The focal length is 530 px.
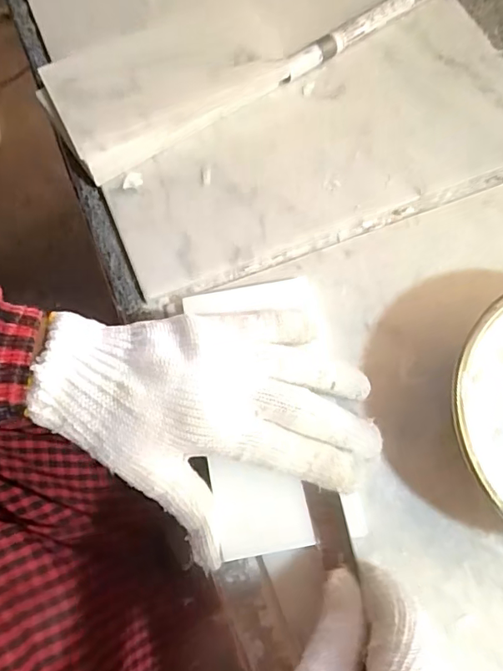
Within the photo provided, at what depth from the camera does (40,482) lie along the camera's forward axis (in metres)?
0.411

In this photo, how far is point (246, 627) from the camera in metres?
0.270

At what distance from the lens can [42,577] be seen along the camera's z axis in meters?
0.349

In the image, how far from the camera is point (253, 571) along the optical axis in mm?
275

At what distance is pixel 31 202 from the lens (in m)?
1.337

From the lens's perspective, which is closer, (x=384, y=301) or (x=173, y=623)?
(x=384, y=301)

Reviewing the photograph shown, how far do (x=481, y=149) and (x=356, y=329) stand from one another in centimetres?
16.2

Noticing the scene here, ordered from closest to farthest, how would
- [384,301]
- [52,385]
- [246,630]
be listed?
1. [52,385]
2. [246,630]
3. [384,301]

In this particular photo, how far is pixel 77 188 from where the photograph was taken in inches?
14.42

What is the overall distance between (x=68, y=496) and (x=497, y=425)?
0.324 meters

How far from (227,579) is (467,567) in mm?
125

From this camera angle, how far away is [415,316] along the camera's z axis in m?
0.318

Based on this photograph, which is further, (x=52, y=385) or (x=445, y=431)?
(x=445, y=431)

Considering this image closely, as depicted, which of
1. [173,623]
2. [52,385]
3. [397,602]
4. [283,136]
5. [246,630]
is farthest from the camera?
[173,623]

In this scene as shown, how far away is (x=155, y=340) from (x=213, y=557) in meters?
0.114

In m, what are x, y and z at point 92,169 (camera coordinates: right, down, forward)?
(-0.104, -0.107, 0.345)

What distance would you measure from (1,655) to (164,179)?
0.304 m

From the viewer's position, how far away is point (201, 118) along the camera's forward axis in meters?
0.364

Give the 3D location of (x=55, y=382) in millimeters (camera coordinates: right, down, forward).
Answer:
(-92, 22, 245)

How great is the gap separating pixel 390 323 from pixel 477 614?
159 mm

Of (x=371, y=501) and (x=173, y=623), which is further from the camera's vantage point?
(x=173, y=623)

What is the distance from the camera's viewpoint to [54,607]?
342mm

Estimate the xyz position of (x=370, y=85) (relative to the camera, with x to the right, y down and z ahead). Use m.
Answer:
(0.083, -0.175, 0.384)
